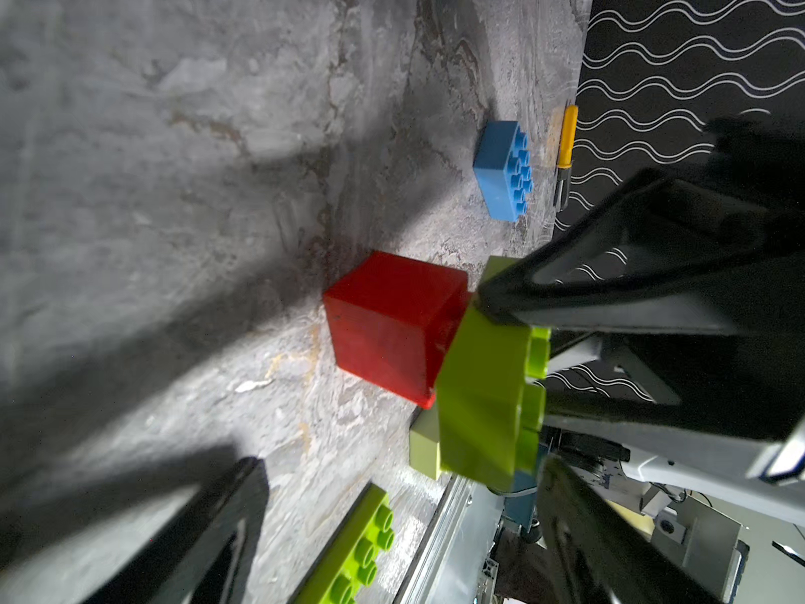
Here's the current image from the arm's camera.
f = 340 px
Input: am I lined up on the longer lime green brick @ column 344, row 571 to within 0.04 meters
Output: No.
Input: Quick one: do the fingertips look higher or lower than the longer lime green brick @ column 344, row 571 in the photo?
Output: Higher.
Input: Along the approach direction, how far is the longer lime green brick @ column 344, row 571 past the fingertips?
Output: 0.016 meters.
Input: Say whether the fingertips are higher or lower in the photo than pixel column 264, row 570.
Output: Higher.
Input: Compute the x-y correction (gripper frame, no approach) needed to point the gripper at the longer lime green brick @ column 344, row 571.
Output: 0.025 meters to the left and 0.081 meters down.
